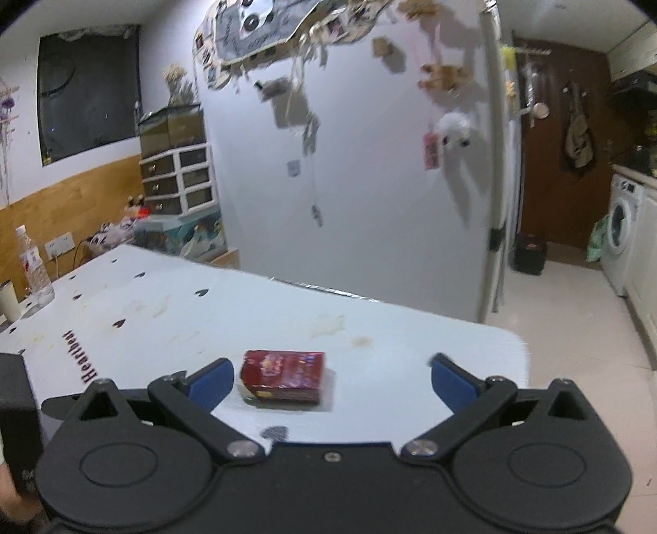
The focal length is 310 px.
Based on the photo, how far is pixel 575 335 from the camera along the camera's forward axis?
129.1cm

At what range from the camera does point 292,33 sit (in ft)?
2.441

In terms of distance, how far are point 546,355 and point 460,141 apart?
1.145 m

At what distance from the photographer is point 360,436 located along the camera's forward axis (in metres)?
0.245

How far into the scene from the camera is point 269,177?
3.584ft

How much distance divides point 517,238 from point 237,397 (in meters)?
2.378

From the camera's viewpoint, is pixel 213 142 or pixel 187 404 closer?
pixel 187 404

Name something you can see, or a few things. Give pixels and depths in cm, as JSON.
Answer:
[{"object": "dark red box", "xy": [283, 376], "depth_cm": 28.6}]

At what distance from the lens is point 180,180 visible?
1097 millimetres

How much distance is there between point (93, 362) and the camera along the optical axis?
346 mm

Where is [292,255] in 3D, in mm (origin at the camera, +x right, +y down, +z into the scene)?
(-174, -117, 1206)

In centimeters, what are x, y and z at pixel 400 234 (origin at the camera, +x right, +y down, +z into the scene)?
(19.9, -15.8, 92.8)

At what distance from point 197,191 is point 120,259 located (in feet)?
1.779

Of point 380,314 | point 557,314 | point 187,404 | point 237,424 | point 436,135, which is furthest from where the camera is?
point 557,314

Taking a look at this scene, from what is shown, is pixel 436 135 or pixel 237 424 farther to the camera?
pixel 436 135

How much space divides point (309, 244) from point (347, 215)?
0.687 ft

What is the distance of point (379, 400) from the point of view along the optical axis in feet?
0.917

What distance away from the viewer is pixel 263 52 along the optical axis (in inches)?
32.89
